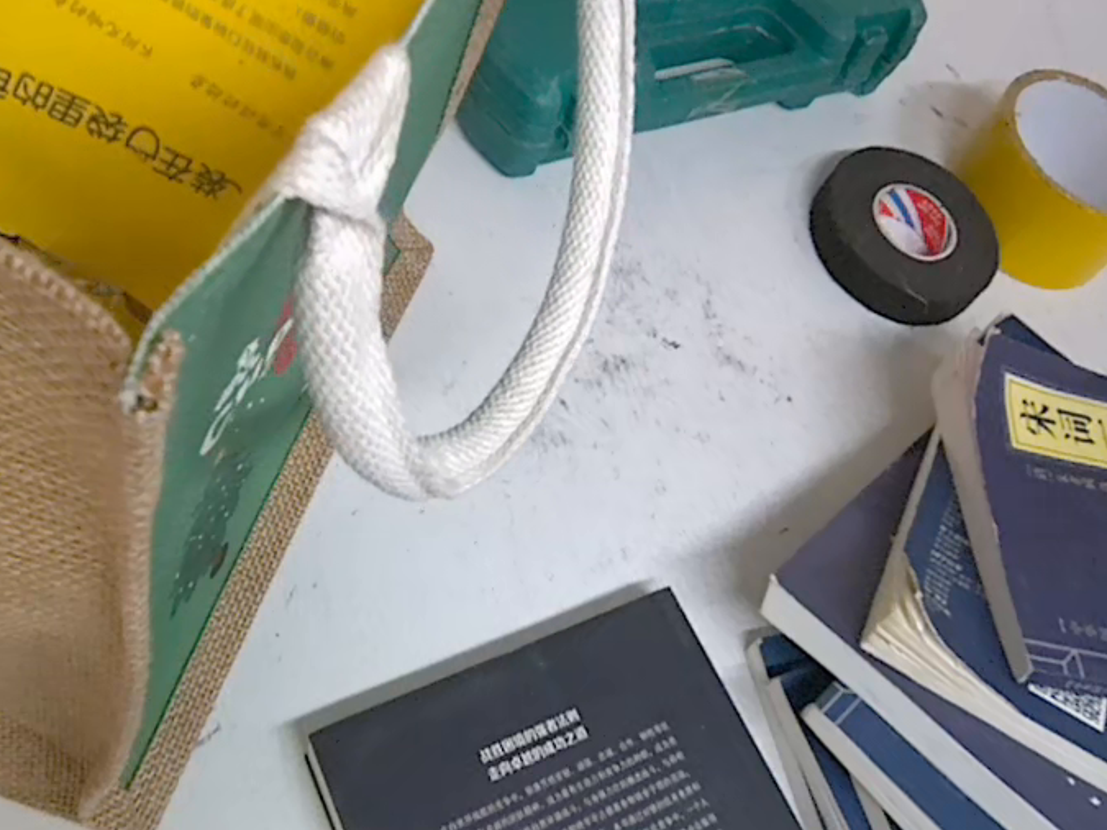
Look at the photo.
Prompt: Quick check: is the black tape roll more than 10 centimetres wide? Reply YES or NO.
Response: NO

Prompt: For the black tape roll to end up horizontally centred in the image, which way sideways does it need to move?
Response: left

